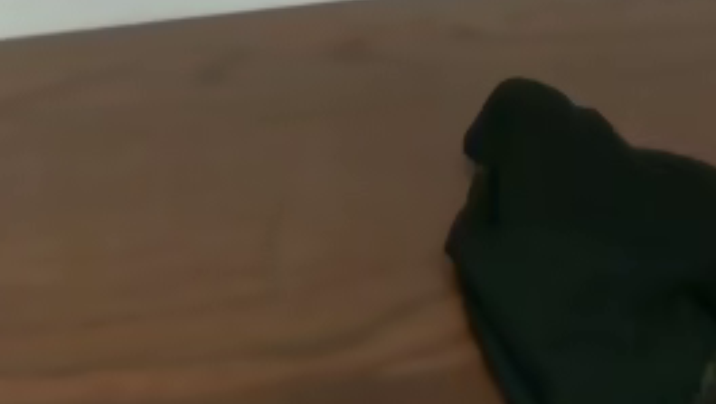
how far away is the surface at 77,207 from the camera in this shot
(Unit: centimetres)
42.5
Is it the case that the surface at 82,150 is closer to the camera than the surface at 150,353? Return a boolean.
false
If you measured from the camera, would the surface at 93,394 or the surface at 337,229 be closer?
surface at 93,394
